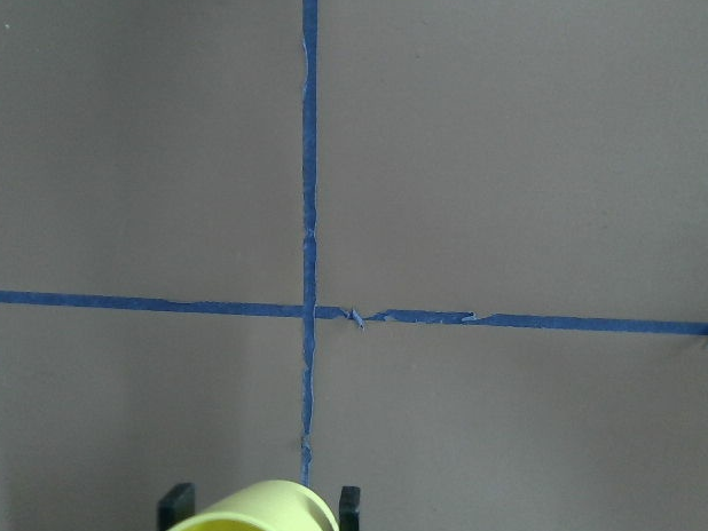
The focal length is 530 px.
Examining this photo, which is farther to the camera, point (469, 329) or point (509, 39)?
point (469, 329)

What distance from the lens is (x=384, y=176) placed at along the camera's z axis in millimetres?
381

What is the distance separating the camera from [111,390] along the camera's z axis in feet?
1.40

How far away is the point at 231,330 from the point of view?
1.347 ft

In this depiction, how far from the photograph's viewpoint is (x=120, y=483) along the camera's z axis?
44.3 centimetres

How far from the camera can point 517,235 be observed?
387 mm

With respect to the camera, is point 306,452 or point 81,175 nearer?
point 81,175

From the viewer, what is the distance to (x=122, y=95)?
1.236 feet

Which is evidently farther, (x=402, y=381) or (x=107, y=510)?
(x=107, y=510)

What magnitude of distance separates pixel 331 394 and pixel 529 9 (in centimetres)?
31.2

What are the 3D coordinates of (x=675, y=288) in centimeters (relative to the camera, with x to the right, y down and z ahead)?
(23.7, 1.7, 39.0)

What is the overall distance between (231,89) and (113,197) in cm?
11.9

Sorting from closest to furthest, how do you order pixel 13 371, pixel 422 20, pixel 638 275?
pixel 422 20, pixel 638 275, pixel 13 371

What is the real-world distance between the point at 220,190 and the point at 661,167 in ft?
1.03

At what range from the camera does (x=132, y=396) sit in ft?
1.40

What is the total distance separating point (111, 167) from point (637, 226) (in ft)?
1.26

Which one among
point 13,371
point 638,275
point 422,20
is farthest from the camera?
point 13,371

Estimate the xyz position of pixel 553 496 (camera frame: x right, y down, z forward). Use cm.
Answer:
(16.2, 18.7, 42.9)

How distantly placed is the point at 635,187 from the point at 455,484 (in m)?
0.27

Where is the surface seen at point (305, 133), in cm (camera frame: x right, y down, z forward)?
(-3.5, -9.4, 37.7)

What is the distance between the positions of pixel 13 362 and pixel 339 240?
0.28m

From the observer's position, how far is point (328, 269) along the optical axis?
0.40 m

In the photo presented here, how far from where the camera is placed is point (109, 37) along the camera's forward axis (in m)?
0.37
